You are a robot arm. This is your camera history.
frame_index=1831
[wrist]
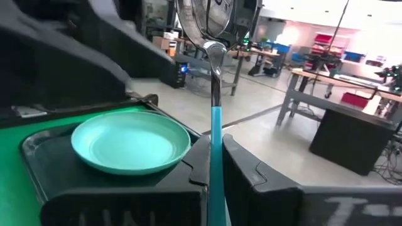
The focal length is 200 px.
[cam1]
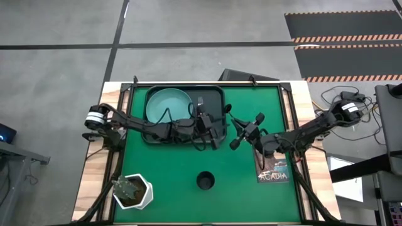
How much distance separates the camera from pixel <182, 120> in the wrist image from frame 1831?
8.8 feet
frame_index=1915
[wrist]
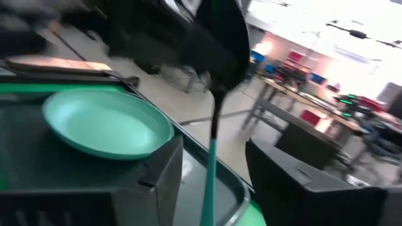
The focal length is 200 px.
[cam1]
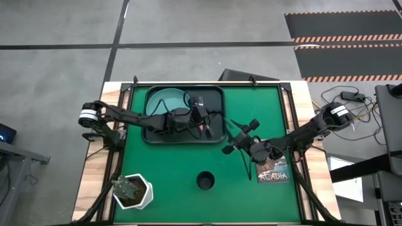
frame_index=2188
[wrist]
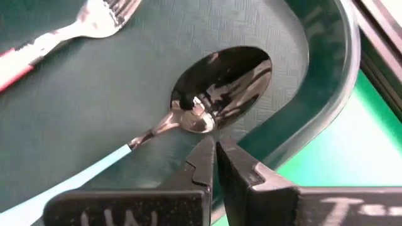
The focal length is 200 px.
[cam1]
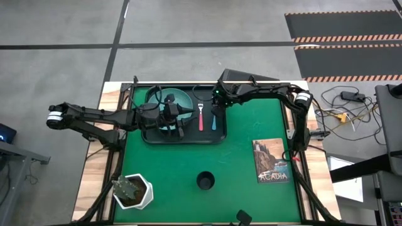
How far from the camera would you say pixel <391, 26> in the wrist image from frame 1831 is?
11.7 feet
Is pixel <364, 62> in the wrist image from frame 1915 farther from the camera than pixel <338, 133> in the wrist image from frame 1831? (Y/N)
Y
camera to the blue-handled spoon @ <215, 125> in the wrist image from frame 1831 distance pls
0.3 feet
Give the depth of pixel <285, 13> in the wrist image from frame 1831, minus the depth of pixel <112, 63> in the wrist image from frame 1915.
4.3 feet
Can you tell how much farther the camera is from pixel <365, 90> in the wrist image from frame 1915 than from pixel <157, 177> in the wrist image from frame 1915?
11.6 feet
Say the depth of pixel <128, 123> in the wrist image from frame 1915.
1.6 feet
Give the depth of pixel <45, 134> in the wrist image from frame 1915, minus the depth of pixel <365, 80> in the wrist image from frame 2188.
0.7 feet
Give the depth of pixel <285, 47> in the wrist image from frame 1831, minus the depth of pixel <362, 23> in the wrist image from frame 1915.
4.2 feet
